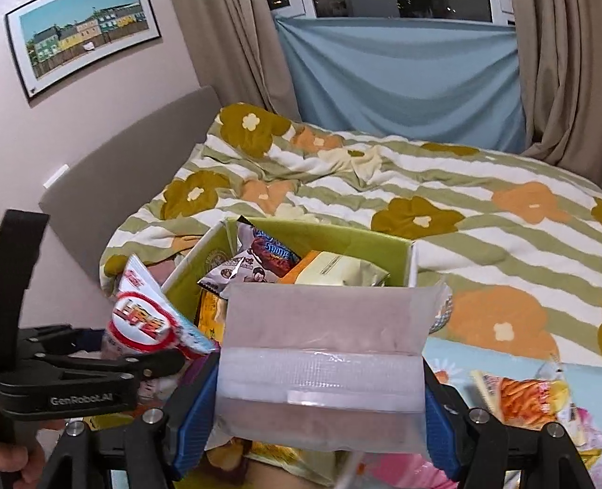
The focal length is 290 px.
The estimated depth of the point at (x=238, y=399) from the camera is 8.9 cm.
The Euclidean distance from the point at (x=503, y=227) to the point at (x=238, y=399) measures 78.6 cm.
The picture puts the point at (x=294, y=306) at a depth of 10.3 cm.
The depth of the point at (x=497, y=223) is 64.3 cm.
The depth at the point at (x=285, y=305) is 10.4 cm.
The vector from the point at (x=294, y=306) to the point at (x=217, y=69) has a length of 162.8 cm.
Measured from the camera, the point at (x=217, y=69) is 131.7 cm away.
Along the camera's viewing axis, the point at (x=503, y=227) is 63.1 cm out.
